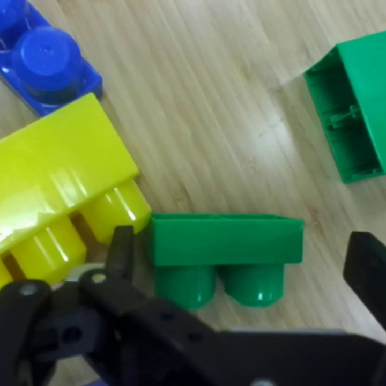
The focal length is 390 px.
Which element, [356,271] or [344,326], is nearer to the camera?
[356,271]

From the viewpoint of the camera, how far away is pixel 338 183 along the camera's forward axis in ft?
0.69

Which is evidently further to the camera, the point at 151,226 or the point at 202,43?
the point at 202,43

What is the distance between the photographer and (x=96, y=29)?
19.1 centimetres

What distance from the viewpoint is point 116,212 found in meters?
0.16

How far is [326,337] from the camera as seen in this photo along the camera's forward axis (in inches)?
3.82

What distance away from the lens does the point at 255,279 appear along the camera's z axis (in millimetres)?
167

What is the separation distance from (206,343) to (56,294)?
51mm

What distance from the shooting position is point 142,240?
0.18m

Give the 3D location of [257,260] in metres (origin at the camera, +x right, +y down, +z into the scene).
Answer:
(0.026, 0.028, 0.163)

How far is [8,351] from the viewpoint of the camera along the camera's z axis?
8.2cm

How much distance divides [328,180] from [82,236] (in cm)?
12.7

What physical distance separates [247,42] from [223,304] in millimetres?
134

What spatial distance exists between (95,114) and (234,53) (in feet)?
0.29

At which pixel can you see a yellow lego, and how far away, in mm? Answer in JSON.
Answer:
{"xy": [5, 193], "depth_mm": 146}

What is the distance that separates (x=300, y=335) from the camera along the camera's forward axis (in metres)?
0.10

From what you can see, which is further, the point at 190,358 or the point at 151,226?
the point at 151,226

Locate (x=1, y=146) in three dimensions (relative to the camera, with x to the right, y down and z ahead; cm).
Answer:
(-7.3, -1.8, 14.7)
